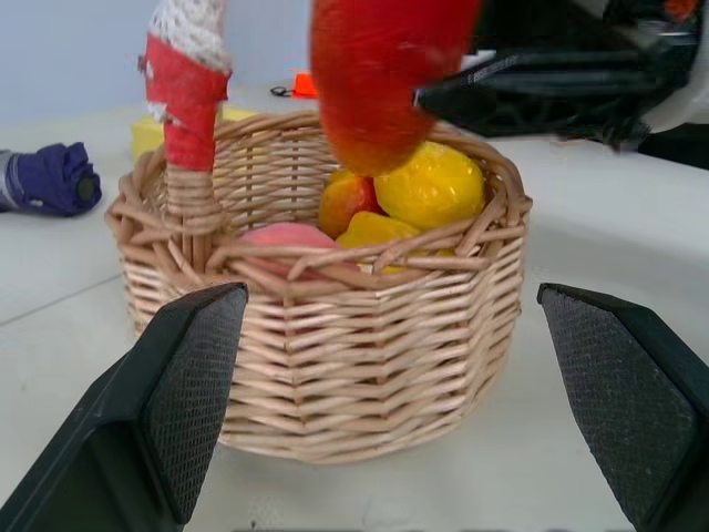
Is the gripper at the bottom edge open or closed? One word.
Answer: Open
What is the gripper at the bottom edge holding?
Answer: Nothing
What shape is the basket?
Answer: The basket is rounded with an open top.
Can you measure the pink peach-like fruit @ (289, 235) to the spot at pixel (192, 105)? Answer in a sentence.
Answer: Taking depth into account, the pink peach-like fruit @ (289, 235) and the spot at pixel (192, 105) are 2.6 inches apart.
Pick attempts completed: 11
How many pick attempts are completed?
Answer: 11 pick attempts
